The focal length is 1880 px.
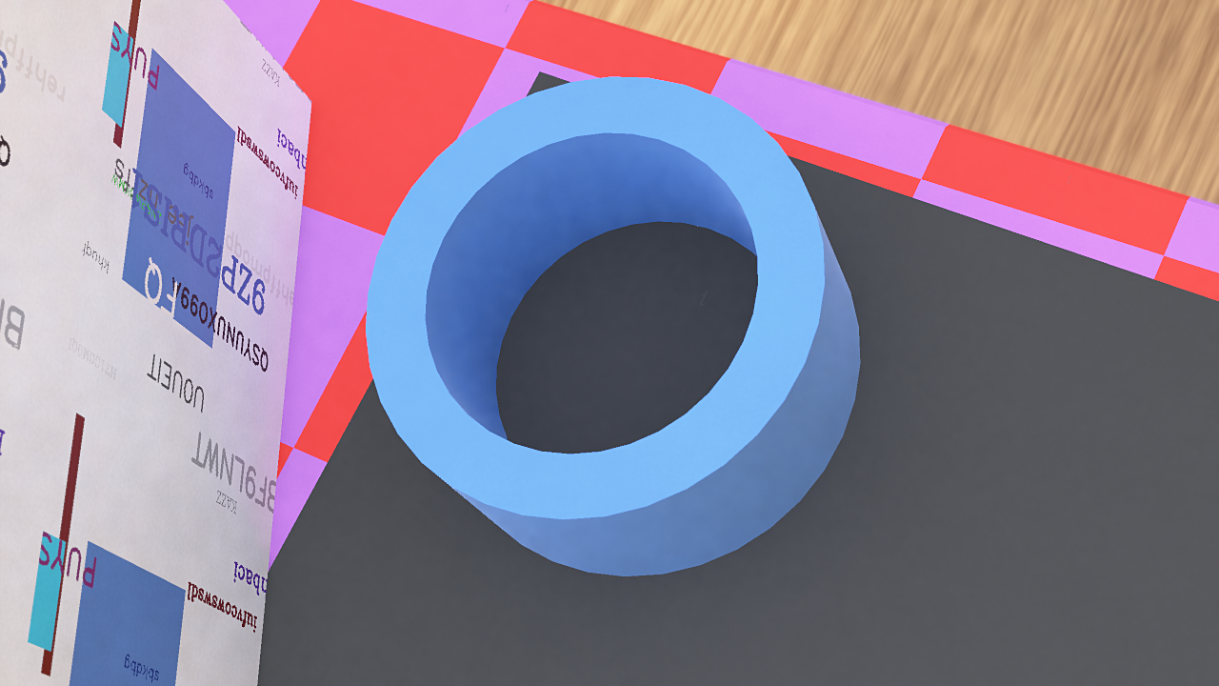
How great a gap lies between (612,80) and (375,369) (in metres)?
0.085

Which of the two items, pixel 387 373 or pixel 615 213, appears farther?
pixel 615 213

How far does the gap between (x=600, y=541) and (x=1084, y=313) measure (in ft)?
0.401

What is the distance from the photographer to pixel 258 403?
0.464 m

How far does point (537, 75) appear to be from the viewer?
0.493 m

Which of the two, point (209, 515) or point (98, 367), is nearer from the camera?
point (98, 367)

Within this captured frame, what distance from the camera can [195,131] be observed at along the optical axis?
0.443 meters

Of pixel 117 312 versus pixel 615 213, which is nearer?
pixel 117 312

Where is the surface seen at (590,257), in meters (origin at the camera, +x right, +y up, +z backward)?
(-0.005, 0.021, -0.469)

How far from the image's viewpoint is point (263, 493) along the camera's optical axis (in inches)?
18.20

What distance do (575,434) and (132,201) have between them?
11.7cm

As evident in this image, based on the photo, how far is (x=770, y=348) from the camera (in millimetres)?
394

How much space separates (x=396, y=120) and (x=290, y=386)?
7.7 cm

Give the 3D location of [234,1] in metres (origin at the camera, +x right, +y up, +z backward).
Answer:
(-0.106, 0.096, -0.531)

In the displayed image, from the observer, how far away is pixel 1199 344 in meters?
0.418

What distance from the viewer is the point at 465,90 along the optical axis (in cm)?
49.8

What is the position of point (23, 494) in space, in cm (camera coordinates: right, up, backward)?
(-11.3, -2.9, -36.3)

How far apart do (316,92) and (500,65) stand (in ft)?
0.173

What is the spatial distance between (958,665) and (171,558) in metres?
0.174

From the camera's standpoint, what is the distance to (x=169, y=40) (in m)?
0.434

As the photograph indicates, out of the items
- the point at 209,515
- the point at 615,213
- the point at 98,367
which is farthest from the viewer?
the point at 615,213

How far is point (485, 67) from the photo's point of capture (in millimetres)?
499

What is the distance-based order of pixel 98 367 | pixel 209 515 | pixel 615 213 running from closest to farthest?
pixel 98 367
pixel 209 515
pixel 615 213
